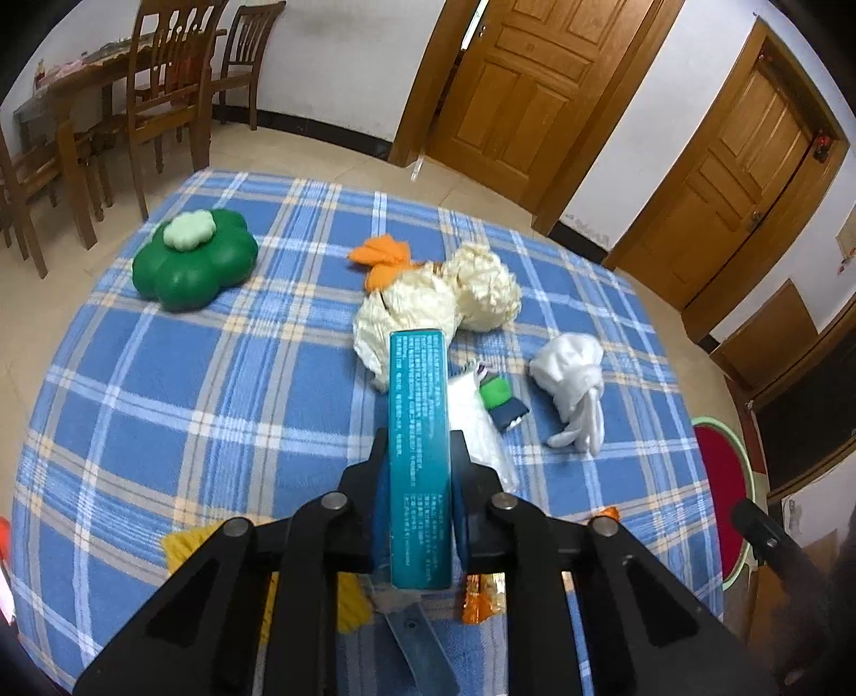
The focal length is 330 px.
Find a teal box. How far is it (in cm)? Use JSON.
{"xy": [418, 455], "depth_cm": 10.0}
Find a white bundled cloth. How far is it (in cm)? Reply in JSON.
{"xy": [575, 383], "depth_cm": 18.5}
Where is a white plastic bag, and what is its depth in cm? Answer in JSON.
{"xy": [482, 429], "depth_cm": 15.9}
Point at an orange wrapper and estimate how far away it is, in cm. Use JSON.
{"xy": [484, 595], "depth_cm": 12.2}
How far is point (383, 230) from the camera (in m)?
0.274
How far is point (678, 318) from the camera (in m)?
1.795
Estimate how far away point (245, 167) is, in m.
1.264
